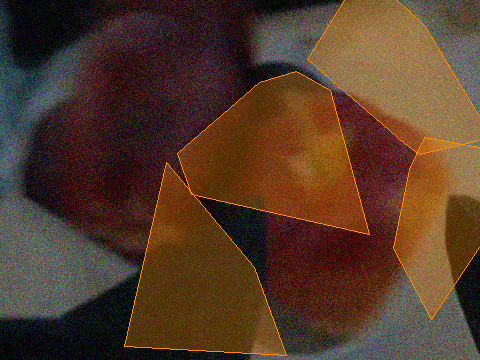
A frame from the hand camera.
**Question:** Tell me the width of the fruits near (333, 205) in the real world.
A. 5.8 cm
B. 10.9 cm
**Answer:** A

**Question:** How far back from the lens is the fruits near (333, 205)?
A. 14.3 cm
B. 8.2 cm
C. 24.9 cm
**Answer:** A

